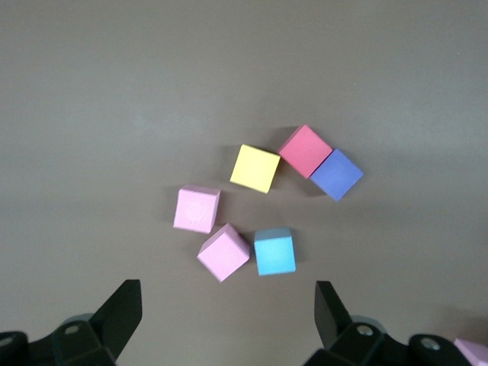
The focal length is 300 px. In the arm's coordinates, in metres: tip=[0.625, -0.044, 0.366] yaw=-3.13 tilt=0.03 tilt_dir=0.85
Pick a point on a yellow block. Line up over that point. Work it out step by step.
Yellow block: at (255, 168)
Spot straight below the gripper: (245, 197)
Error right in the image: about 0.018 m
Error up in the image: about 0.056 m
Image right, in the arm's axes = (cos(yaw), sin(yaw)) = (cos(-3.13), sin(-3.13)) = (-1.000, -0.012)
Image up, in the arm's axes = (-sin(yaw), cos(yaw)) = (0.012, -1.000)
Move = error right * image right + error up * image up = 0.018 * (-1.000, -0.012) + 0.056 * (0.012, -1.000) = (-0.017, -0.056) m
Goal = tip + move = (0.625, -0.044) + (-0.017, -0.056) = (0.608, -0.100) m
Length of the move = sqrt((-0.017)^2 + (-0.056)^2) = 0.059 m
Lined up before moving (within 0.02 m)? 0.059 >= 0.02, so no
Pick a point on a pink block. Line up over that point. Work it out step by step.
Pink block: at (303, 150)
Spot straight below the gripper: (245, 197)
Error right in the image: about 0.094 m
Error up in the image: about 0.082 m
Image right, in the arm's axes = (cos(yaw), sin(yaw)) = (cos(-3.13), sin(-3.13)) = (-1.000, -0.012)
Image up, in the arm's axes = (-sin(yaw), cos(yaw)) = (0.012, -1.000)
Move = error right * image right + error up * image up = 0.094 * (-1.000, -0.012) + 0.082 * (0.012, -1.000) = (-0.093, -0.083) m
Goal = tip + move = (0.625, -0.044) + (-0.093, -0.083) = (0.532, -0.127) m
Length of the move = sqrt((-0.093)^2 + (-0.083)^2) = 0.125 m
Lined up before moving (within 0.02 m)? 0.125 >= 0.02, so no
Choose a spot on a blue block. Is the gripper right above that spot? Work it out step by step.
Blue block: at (338, 174)
Spot straight below the gripper: (245, 197)
Error right in the image: about 0.148 m
Error up in the image: about 0.042 m
Image right, in the arm's axes = (cos(yaw), sin(yaw)) = (cos(-3.13), sin(-3.13)) = (-1.000, -0.012)
Image up, in the arm's axes = (-sin(yaw), cos(yaw)) = (0.012, -1.000)
Move = error right * image right + error up * image up = 0.148 * (-1.000, -0.012) + 0.042 * (0.012, -1.000) = (-0.147, -0.044) m
Goal = tip + move = (0.625, -0.044) + (-0.147, -0.044) = (0.478, -0.088) m
Length of the move = sqrt((-0.147)^2 + (-0.044)^2) = 0.153 m
Lined up (within 0.02 m)? 0.153 >= 0.02, so no
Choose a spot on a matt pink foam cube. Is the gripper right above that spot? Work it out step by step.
Matt pink foam cube: at (197, 203)
Spot straight below the gripper: (245, 197)
Error right in the image: about -0.076 m
Error up in the image: about 0.001 m
Image right, in the arm's axes = (cos(yaw), sin(yaw)) = (cos(-3.13), sin(-3.13)) = (-1.000, -0.012)
Image up, in the arm's axes = (-sin(yaw), cos(yaw)) = (0.012, -1.000)
Move = error right * image right + error up * image up = -0.076 * (-1.000, -0.012) + 0.001 * (0.012, -1.000) = (0.076, 0.000) m
Goal = tip + move = (0.625, -0.044) + (0.076, 0.000) = (0.701, -0.044) m
Length of the move = sqrt(0.076^2 + 0.000^2) = 0.076 m
Lined up (within 0.02 m)? 0.076 >= 0.02, so no
